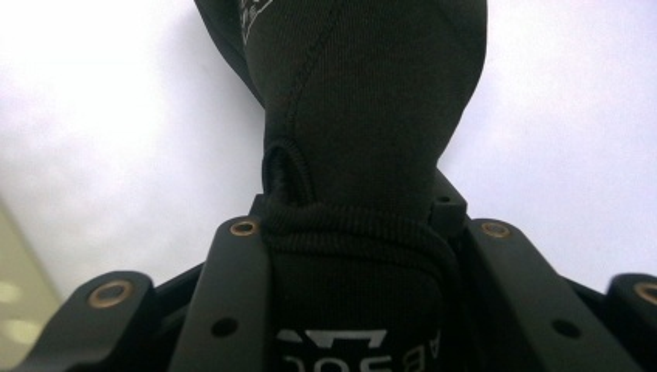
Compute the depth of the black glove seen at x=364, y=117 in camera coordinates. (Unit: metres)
about 0.069 m
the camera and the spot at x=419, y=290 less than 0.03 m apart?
no
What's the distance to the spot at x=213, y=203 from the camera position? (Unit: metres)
about 0.132 m
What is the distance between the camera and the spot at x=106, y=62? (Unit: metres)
about 0.143 m
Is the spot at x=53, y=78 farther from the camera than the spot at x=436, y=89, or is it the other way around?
the spot at x=53, y=78
